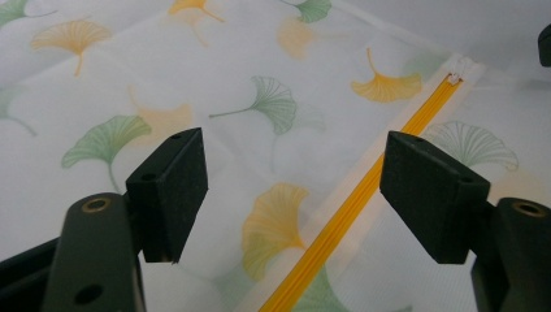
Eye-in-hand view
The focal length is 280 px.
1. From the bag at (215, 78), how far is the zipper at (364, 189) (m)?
Roughly 0.135 meters.
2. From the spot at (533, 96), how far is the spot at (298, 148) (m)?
Roughly 0.191 meters.
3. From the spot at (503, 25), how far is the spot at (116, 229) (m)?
Roughly 0.346 meters.
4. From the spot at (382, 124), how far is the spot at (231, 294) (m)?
Roughly 0.143 meters.
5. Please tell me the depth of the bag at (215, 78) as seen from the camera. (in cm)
Roughly 21.4 centimeters.
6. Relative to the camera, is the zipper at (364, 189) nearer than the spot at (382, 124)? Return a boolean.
True
